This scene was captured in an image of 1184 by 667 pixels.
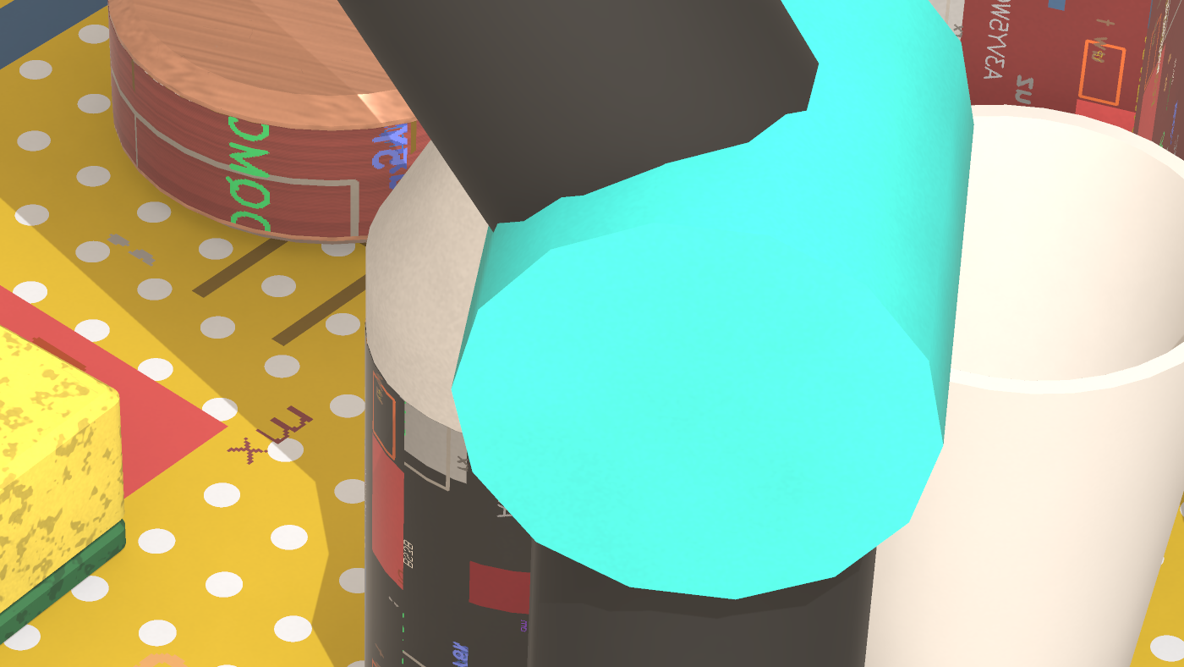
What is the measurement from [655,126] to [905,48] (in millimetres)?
49

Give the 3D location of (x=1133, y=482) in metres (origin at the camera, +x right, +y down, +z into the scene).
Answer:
(0.083, 0.023, 0.681)

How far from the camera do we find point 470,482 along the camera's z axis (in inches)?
26.51

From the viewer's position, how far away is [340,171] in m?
0.825

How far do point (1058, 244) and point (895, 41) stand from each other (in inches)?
6.44

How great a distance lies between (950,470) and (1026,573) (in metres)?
0.025

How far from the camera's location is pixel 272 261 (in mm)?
837

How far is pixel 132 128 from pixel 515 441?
12.22 inches

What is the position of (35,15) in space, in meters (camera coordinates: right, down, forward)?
(-0.112, -0.064, 0.894)

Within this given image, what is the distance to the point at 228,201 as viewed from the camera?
2.738 feet

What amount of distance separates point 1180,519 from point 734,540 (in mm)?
250

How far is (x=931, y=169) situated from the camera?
55.7 cm

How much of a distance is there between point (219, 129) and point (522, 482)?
283 millimetres

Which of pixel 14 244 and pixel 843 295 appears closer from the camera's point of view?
pixel 843 295

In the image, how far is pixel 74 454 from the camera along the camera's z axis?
2.455 ft

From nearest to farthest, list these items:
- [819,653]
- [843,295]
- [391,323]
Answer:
[843,295] < [819,653] < [391,323]

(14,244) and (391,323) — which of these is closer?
(391,323)

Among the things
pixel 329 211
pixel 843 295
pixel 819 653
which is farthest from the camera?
pixel 329 211

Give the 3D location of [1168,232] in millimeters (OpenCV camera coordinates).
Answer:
(91, -16, 707)

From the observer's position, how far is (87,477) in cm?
75.5

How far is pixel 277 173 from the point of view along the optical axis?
0.826 m

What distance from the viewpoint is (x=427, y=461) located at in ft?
2.218
